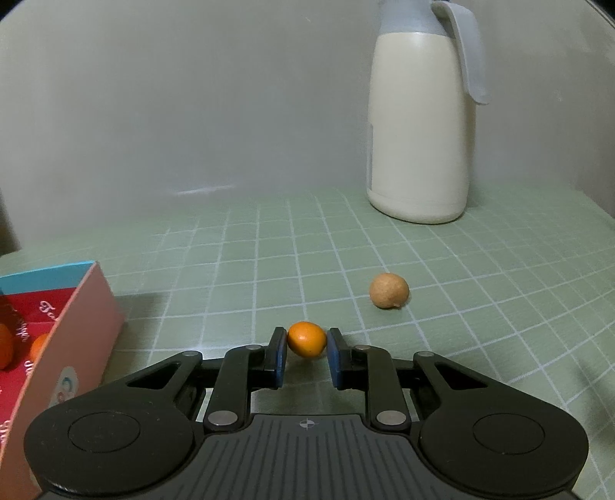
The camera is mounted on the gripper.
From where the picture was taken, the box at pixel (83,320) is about 0.144 m away.
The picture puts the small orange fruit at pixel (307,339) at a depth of 0.143 m.
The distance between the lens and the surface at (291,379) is 0.161 m.
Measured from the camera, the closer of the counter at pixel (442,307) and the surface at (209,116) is the counter at pixel (442,307).
